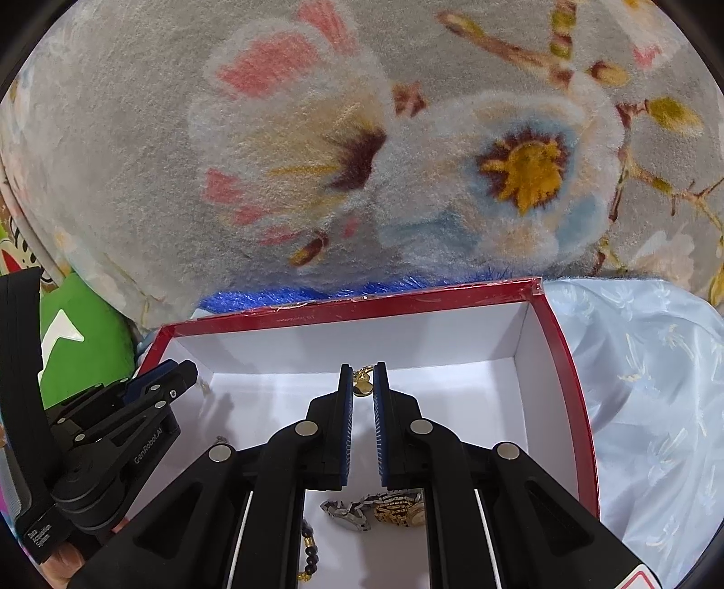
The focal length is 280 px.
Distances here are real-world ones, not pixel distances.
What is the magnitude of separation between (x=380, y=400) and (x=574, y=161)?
0.20 metres

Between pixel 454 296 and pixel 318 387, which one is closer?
pixel 454 296

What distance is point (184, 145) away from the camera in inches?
6.37

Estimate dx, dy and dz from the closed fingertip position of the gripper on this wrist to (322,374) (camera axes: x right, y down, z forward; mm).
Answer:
(-39, 27, 122)

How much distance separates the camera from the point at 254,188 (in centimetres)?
19.8

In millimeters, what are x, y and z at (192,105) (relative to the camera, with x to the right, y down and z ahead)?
(-122, -142, 135)

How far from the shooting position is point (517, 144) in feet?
0.47

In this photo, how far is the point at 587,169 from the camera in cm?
13.9

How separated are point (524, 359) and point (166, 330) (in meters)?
0.32

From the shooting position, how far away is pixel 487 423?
17.9 cm

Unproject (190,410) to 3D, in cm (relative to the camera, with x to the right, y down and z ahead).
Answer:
(-18.6, 11.4, 24.6)

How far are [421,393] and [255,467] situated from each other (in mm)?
168

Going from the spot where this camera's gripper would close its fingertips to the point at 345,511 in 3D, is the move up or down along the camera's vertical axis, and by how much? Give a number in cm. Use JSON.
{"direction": "down", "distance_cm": 10.3}

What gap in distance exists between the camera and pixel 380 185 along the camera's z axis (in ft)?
0.63

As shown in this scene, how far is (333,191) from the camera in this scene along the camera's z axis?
19.8cm

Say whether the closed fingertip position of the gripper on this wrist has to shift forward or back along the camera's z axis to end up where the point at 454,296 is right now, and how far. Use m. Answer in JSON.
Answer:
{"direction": "forward", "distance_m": 0.035}

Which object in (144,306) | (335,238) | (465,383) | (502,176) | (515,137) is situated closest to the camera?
(515,137)

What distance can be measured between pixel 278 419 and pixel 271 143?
22.6 centimetres

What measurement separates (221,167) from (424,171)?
154mm

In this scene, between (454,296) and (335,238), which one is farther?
(335,238)

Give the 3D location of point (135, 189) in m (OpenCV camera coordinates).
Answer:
(-0.228, -0.115, 0.193)

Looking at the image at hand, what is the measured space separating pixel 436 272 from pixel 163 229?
0.29 meters

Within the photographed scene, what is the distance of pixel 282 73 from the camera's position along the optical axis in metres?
0.12

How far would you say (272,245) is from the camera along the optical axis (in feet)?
0.82

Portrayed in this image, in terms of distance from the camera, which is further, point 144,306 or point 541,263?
point 144,306

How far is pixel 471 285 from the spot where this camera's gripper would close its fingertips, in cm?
8.5

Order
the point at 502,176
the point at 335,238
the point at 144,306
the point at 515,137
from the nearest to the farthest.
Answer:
the point at 515,137
the point at 502,176
the point at 335,238
the point at 144,306
